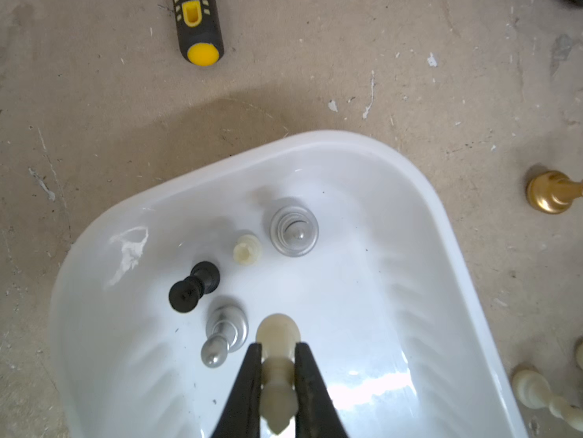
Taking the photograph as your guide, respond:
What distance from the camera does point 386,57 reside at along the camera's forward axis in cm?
17.4

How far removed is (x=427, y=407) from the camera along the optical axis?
0.167 m

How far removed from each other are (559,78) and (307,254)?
0.198 m

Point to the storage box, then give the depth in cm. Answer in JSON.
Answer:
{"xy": [416, 205], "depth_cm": 11.3}

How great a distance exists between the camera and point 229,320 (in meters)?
0.157

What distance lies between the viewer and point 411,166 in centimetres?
10.6

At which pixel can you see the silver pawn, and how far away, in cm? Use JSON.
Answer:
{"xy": [224, 336], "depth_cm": 13.7}

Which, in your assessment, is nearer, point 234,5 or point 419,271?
point 419,271

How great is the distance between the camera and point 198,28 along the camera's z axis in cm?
14.3

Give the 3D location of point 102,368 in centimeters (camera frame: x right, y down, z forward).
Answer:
(-8.0, 5.9, 11.0)

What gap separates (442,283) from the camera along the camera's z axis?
0.116 meters

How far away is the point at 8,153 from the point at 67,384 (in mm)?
156

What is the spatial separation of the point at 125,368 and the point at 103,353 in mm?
15

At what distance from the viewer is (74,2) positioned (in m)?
0.168

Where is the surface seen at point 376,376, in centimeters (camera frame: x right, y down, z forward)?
(5.1, 9.0, 16.8)

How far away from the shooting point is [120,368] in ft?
0.389

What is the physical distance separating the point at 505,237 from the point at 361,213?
9.5 cm

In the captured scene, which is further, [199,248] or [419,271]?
[199,248]

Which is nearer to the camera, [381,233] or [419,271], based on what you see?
[419,271]
